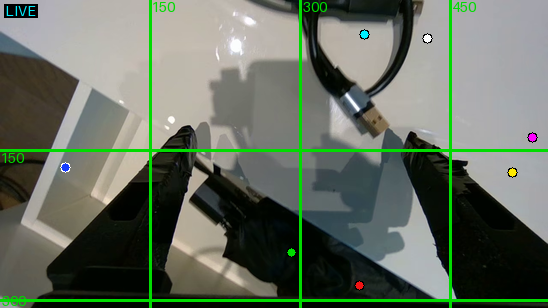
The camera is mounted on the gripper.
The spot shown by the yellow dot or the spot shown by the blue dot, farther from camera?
spot shown by the blue dot

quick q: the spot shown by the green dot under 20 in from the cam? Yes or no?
Yes

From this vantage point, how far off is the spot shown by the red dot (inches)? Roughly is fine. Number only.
9

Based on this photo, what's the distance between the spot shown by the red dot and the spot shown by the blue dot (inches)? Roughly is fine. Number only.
11

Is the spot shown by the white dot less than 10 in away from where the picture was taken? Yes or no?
Yes

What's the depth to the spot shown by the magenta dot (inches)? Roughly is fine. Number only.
6

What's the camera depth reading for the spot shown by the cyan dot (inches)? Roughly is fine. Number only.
5

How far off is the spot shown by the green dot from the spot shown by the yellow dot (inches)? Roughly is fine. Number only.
7

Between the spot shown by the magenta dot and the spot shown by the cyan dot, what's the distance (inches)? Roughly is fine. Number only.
4

